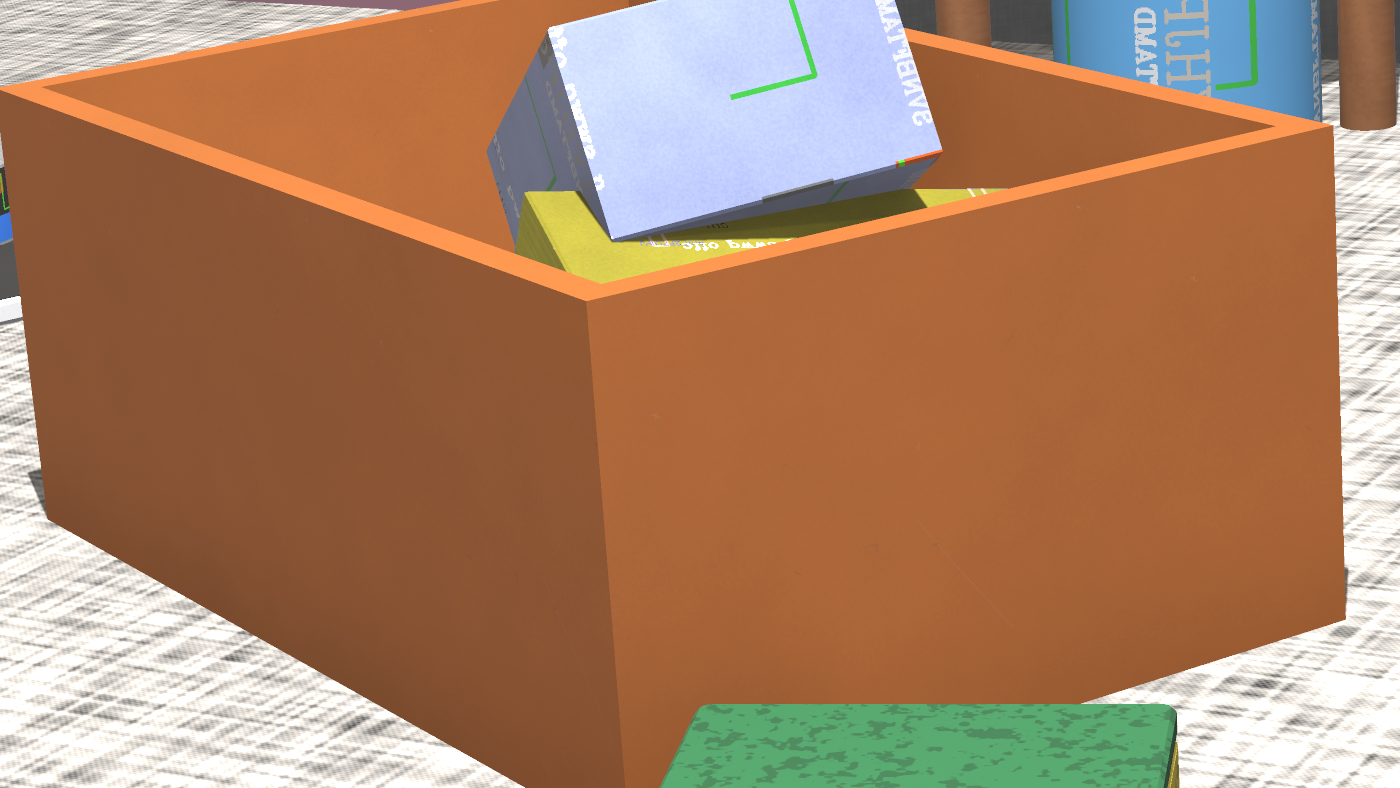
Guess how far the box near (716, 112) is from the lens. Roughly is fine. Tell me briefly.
0.94 m or so.
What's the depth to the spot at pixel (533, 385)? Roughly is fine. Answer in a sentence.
That's 0.85 m.
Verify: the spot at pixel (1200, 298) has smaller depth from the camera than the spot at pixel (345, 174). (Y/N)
Y
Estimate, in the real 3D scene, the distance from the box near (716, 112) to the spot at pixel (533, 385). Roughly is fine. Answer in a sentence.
They're about 0.12 m apart.
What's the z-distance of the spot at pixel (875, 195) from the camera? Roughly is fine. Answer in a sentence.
It's 0.98 m away.
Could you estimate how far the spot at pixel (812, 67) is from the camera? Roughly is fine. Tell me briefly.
0.95 m from the camera.
